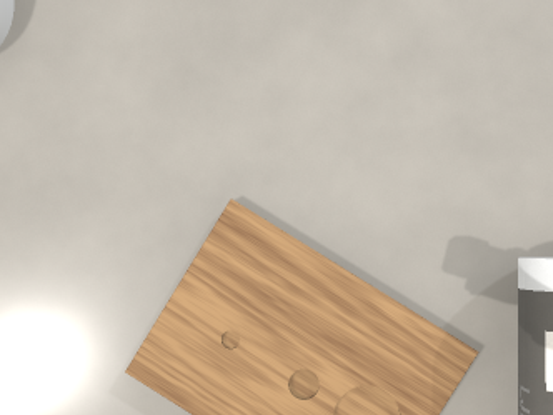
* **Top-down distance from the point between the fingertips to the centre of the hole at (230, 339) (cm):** 3.4
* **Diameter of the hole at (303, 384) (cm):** 1.7
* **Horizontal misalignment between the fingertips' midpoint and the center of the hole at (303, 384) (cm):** 2.2
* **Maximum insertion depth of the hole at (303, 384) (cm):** 0.4
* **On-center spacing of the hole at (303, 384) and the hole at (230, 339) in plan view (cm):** 4.6
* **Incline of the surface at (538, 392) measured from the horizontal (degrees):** 64
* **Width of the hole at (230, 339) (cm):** 1.0
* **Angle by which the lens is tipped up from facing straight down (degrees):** 6
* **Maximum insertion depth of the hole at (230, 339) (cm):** 0.3
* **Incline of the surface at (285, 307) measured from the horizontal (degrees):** 0
